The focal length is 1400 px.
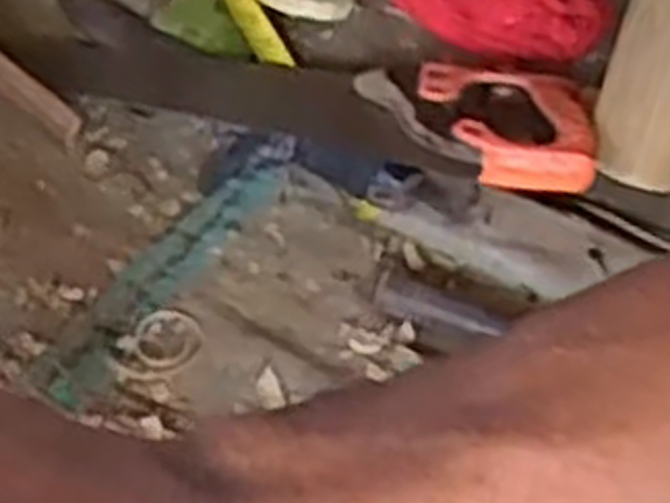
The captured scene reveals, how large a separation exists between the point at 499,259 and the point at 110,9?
0.330 m

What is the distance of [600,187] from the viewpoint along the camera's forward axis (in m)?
0.859

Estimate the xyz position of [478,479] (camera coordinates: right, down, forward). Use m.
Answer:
(0.031, 0.049, 0.301)

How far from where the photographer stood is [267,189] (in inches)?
33.95

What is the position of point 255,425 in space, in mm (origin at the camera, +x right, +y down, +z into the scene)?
(-17, 38, 305)

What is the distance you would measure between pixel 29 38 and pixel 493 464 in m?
0.717

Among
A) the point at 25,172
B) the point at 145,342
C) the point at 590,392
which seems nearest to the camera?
the point at 590,392

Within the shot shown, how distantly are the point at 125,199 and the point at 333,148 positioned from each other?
0.132m

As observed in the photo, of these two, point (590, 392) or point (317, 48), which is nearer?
point (590, 392)

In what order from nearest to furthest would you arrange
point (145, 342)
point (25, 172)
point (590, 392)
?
point (590, 392), point (145, 342), point (25, 172)

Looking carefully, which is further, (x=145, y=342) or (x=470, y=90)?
(x=470, y=90)

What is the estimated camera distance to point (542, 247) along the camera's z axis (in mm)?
830

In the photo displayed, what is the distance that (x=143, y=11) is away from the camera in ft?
3.198

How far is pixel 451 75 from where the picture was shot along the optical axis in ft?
2.925

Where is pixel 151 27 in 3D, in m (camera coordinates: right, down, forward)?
(-0.122, -0.149, 0.952)

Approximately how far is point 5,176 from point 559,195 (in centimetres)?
33.7

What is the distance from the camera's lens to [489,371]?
319mm

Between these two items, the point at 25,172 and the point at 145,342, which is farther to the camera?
the point at 25,172

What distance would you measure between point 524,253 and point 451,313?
7.1cm

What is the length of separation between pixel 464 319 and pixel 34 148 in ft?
0.973

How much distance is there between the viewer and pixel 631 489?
31.3 centimetres

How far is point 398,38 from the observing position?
96.6cm

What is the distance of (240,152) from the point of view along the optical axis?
0.865 m
